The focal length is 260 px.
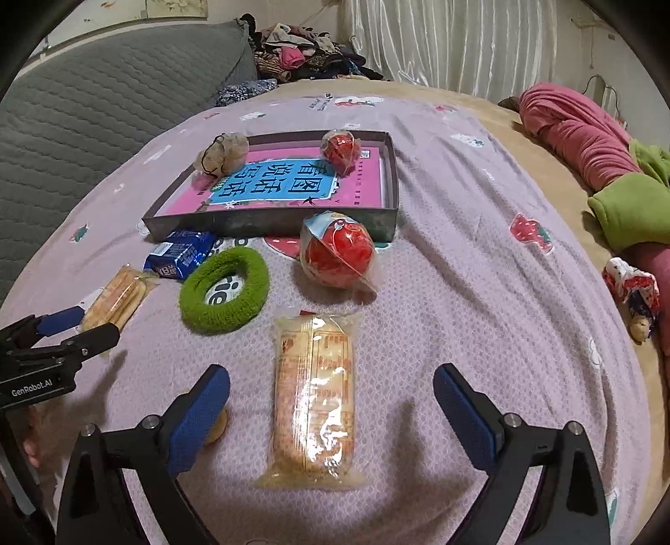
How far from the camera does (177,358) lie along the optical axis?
0.515 feet

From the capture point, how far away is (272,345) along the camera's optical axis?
0.161 m

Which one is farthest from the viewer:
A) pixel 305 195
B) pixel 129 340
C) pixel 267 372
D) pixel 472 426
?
pixel 305 195

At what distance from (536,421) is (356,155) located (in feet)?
1.092

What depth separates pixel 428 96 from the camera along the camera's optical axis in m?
0.771

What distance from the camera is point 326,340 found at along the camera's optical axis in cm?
13.4

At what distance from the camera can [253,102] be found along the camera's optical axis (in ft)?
2.249

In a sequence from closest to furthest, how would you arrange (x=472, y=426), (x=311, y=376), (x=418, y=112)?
(x=472, y=426), (x=311, y=376), (x=418, y=112)

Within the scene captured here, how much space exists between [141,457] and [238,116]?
0.772m

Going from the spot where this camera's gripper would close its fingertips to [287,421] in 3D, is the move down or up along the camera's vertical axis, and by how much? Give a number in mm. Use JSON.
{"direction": "down", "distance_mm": 23}

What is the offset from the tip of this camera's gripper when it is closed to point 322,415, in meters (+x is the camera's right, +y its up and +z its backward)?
(-0.006, -0.020, 0.019)

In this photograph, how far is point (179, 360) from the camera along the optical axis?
15.5 centimetres

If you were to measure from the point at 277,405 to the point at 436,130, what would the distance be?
1.767ft

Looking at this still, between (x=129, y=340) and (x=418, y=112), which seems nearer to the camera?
(x=129, y=340)

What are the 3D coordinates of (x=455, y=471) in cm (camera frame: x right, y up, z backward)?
(6.7, -9.8, -10.5)

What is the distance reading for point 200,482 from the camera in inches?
4.04

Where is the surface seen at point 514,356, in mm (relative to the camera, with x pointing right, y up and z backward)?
(125, -43, -141)

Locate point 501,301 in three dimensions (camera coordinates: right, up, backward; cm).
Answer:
(13.3, -0.6, -17.1)

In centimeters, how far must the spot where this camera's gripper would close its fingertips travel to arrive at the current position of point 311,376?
1.4

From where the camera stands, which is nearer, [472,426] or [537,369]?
[472,426]

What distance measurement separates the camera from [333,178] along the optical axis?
1.000 feet

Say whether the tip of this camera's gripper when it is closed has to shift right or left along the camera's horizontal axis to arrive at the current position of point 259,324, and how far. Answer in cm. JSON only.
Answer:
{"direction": "left", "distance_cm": 5.2}

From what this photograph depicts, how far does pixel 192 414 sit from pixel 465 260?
0.218 m

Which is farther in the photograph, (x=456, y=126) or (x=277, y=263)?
(x=456, y=126)

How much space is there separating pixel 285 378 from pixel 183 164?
477 millimetres

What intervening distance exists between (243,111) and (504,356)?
830 millimetres

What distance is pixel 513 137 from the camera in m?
0.487
